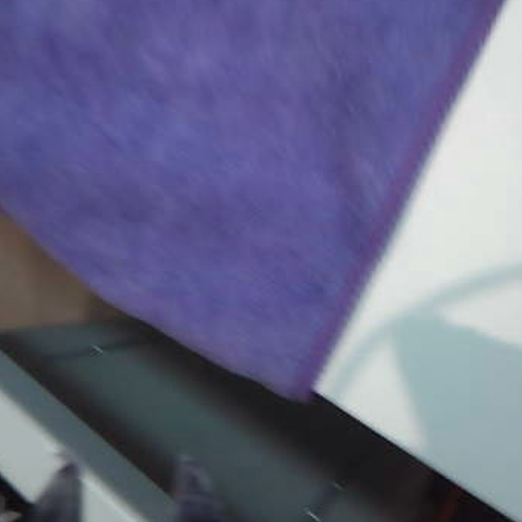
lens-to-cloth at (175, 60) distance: 23.6cm
